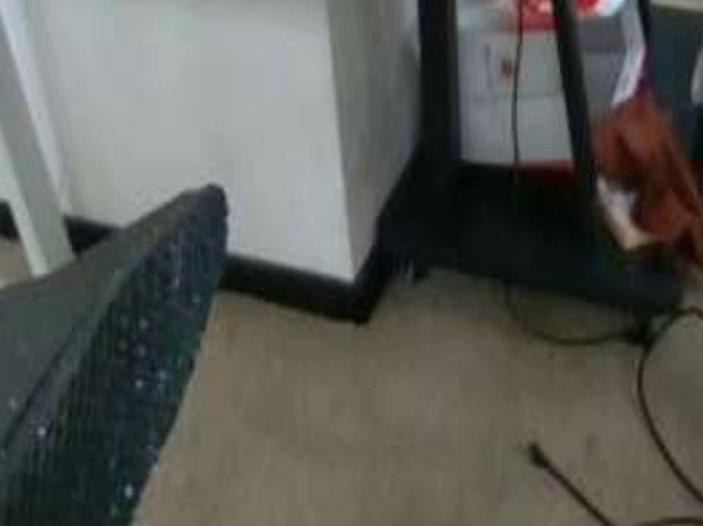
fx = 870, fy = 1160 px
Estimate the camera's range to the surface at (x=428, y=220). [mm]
1201 millimetres from the camera.
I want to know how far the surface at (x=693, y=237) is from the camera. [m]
1.106 metres, roughly.
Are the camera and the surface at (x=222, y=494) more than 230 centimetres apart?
no
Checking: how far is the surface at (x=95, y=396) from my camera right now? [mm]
It's roughly 91 millimetres from the lens.
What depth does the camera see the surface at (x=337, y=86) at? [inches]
Its depth is about 41.0 inches.
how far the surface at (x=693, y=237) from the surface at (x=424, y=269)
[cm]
About 37.4 centimetres.
